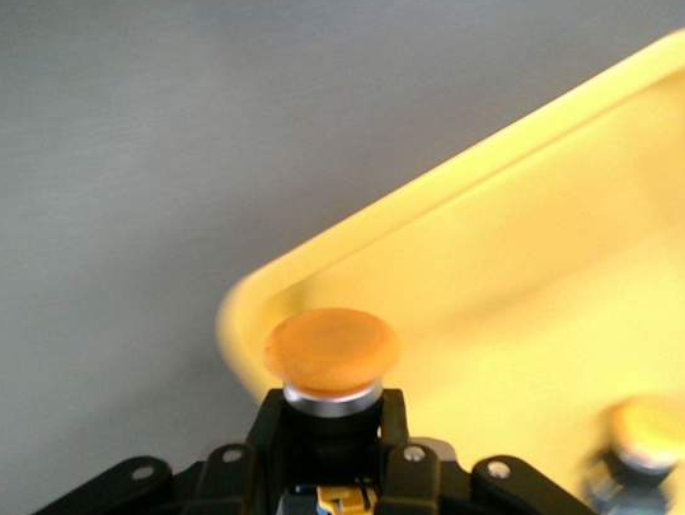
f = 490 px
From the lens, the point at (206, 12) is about 215 millimetres away.
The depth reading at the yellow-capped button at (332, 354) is 132 millimetres.
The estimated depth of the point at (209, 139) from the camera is 235 millimetres.
